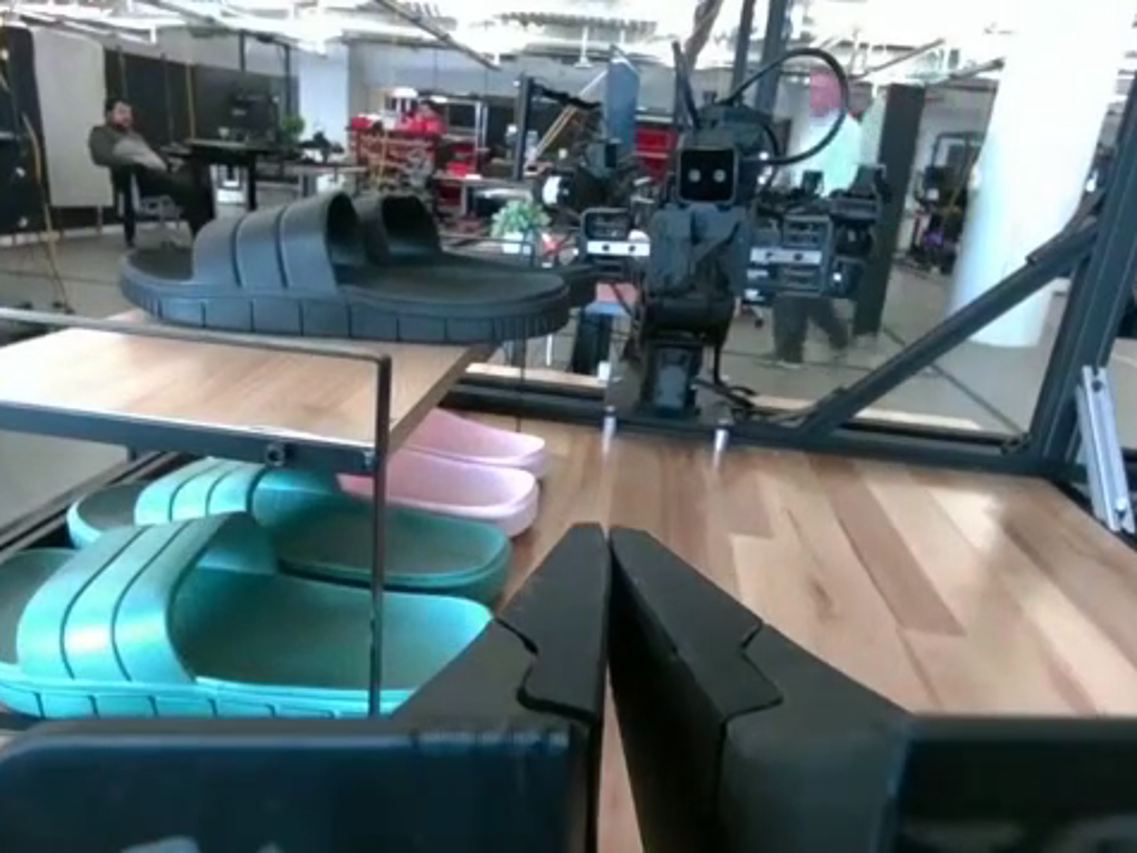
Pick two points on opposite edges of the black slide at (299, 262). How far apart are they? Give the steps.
Real size ≈ 24.3 cm
Edges: (130, 255), (555, 275)
Apparent size = √((555 - 130)² + (275 - 255)²) = 425 px
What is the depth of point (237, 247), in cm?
40.0
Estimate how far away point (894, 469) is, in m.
0.717
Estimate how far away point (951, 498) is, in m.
0.663
